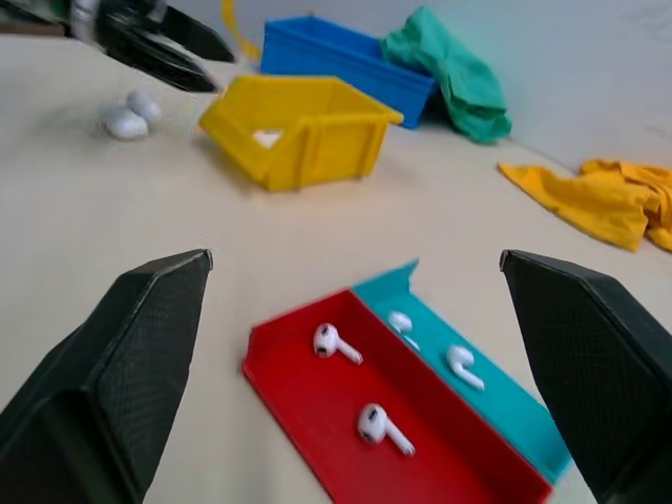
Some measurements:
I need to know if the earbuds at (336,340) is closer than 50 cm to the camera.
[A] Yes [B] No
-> A
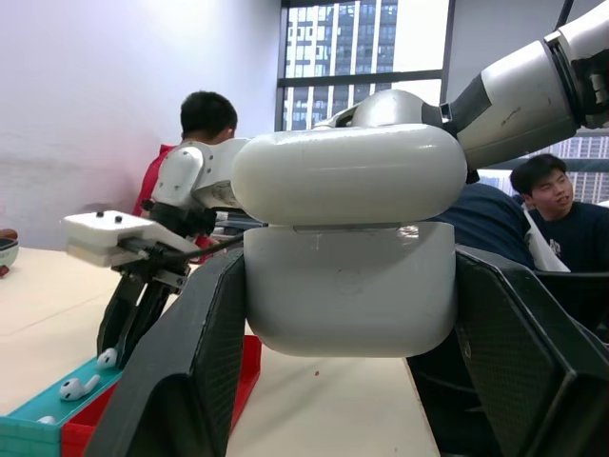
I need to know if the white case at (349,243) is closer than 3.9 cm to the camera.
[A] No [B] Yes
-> A
